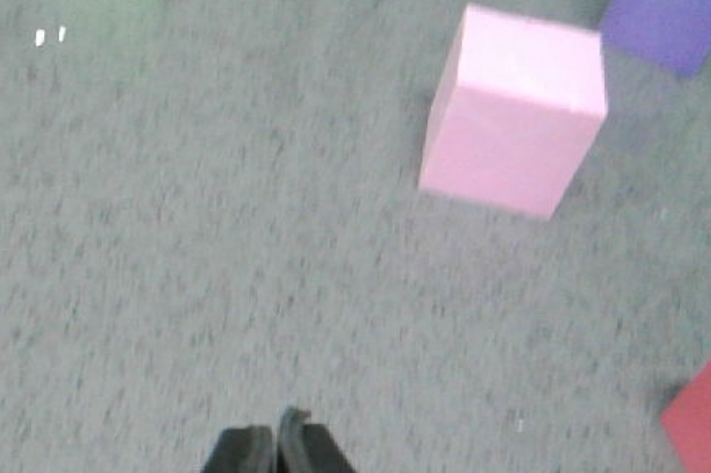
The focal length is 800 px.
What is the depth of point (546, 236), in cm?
36.6
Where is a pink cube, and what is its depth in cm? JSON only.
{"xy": [518, 115], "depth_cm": 33.6}
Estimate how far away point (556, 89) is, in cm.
33.4
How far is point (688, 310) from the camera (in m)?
0.35
